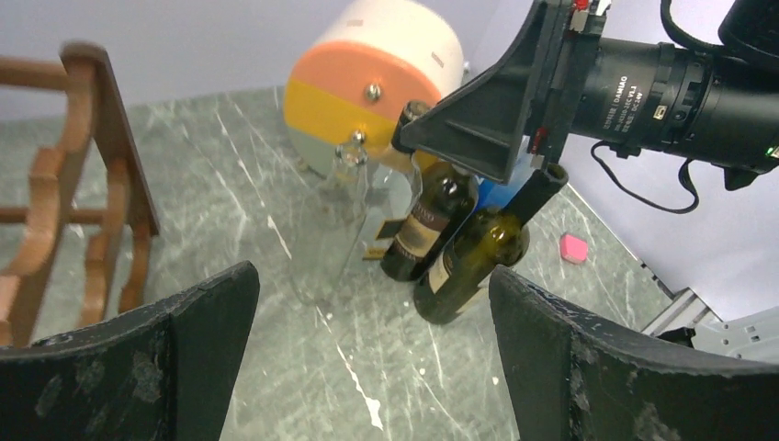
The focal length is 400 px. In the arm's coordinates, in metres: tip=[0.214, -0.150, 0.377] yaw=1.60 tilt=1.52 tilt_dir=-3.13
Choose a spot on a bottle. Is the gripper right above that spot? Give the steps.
Bottle: pixel (491, 243)
Where the gripper would land: (277, 427)
Error right in the image: about 0.177 m
Error up in the image: about 0.158 m
Image right, in the arm's axes = (cos(yaw), sin(yaw)) = (cos(1.60), sin(1.60)) = (-0.029, 1.000)
Image up, in the arm's axes = (-sin(yaw), cos(yaw)) = (-1.000, -0.029)
Move = error right * image right + error up * image up = 0.177 * (-0.029, 1.000) + 0.158 * (-1.000, -0.029) = (-0.163, 0.172) m
New position = tip + move = (0.214, -0.150) + (-0.163, 0.172) = (0.051, 0.022) m
Distance to move = sqrt((-0.163)^2 + 0.172^2) = 0.237 m
Lined up (within 0.02 m)? 0.237 >= 0.02, so no
